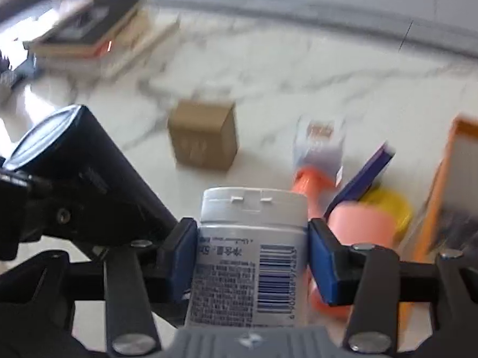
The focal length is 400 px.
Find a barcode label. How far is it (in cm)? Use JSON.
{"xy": [276, 283], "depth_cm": 11.5}
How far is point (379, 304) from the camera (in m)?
0.070
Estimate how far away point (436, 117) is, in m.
0.472
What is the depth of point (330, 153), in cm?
38.8
